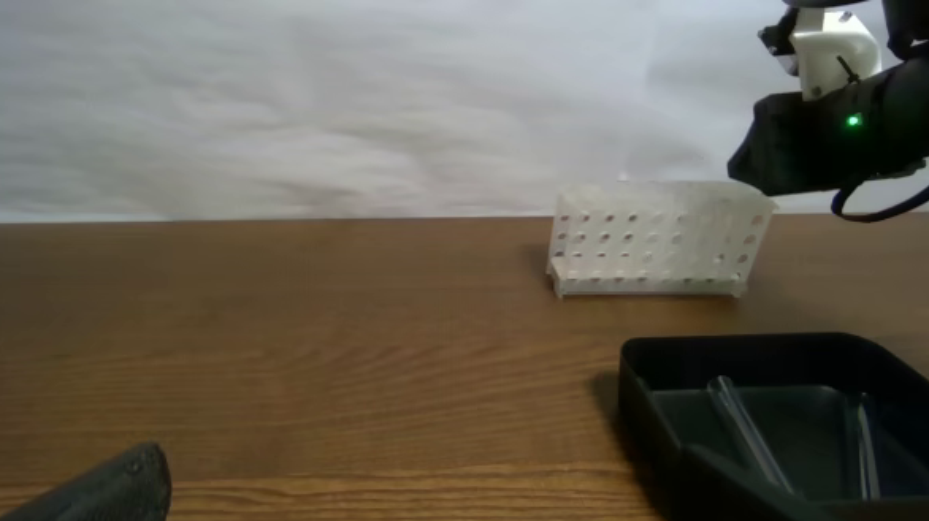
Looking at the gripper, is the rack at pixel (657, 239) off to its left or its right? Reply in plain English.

The lateral correction needed for the rack at pixel (657, 239) is to the right.

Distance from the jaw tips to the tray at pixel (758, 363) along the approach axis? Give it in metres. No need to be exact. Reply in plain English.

For the fingertips to be even with the tray at pixel (758, 363), the arm must advance 0.23 m.

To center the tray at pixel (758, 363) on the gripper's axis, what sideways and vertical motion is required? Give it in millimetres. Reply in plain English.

In the tool frame, pointing the fingers straight at the tray at pixel (758, 363) calls for a shift of 234 mm to the right and 133 mm down.

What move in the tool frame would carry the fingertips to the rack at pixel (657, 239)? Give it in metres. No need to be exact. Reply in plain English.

The TCP reaches the rack at pixel (657, 239) after a tool-frame translation of 0.20 m to the right, 0.09 m down and 0.36 m forward.

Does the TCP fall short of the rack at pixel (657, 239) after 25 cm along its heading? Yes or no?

Yes

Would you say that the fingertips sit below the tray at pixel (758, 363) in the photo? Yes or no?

Yes.

